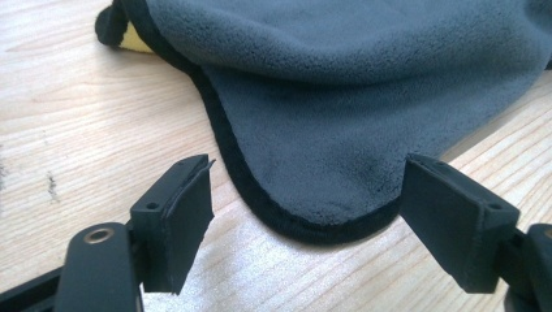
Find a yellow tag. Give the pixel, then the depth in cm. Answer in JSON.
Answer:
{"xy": [139, 42], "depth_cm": 17.4}

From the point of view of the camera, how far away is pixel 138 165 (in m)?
0.139

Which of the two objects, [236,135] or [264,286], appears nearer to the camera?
[264,286]

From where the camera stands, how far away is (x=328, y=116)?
154mm

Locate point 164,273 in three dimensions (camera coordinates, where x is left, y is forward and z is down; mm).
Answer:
(27, 68, 29)

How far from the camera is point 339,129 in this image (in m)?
0.150

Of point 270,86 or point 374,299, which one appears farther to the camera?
point 270,86

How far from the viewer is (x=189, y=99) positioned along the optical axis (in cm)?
16.3

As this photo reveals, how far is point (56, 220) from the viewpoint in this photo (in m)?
0.123

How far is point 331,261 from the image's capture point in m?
0.117

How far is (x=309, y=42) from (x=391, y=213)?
120mm

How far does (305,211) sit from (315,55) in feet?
0.271

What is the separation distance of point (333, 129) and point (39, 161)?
5.86 inches

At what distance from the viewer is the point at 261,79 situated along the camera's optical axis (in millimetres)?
163

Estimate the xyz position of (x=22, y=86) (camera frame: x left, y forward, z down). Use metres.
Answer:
(0.150, 0.165, -0.041)

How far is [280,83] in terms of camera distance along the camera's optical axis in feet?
0.531

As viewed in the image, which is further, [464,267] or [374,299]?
[374,299]

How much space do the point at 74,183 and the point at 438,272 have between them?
0.167 m
